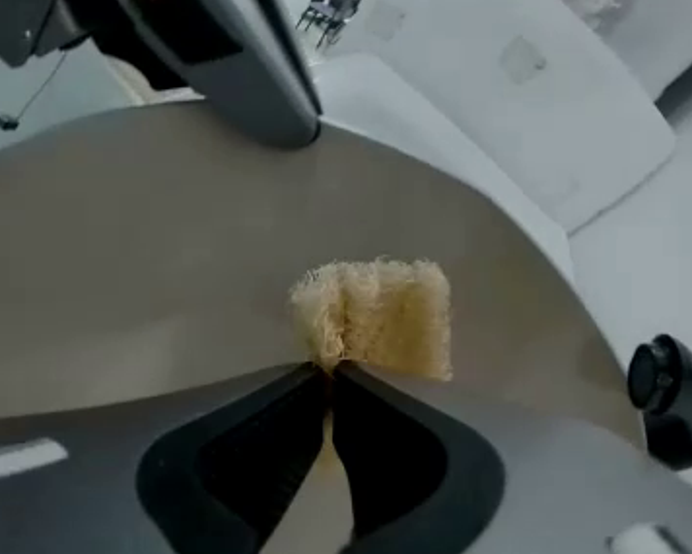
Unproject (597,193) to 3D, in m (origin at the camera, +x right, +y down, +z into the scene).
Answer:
(0.385, -0.108, 0.355)

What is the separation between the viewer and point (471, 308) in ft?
0.454

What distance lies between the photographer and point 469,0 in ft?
0.898

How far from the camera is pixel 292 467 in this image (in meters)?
0.097

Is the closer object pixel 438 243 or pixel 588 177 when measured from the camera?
pixel 438 243

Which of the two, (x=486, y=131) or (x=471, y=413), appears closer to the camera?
(x=471, y=413)

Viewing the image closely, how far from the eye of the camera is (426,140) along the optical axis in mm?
315

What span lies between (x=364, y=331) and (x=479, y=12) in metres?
0.445

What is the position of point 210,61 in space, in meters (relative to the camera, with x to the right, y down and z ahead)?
(-0.043, -0.066, 0.069)

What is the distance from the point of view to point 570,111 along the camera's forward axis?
1.016 feet

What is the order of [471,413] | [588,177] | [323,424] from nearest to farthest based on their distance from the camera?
[471,413] < [323,424] < [588,177]

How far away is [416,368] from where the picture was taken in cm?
12.7

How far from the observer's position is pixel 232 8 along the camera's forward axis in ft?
0.189

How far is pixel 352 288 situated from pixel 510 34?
0.426 m

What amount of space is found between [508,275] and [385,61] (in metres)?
0.417

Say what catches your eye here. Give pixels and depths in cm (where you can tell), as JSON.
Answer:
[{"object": "pan", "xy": [103, 275]}, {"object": "yellow sponge", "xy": [376, 317], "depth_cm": 12.5}]

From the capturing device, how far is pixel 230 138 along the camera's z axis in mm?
110

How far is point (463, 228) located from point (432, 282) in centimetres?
3.4
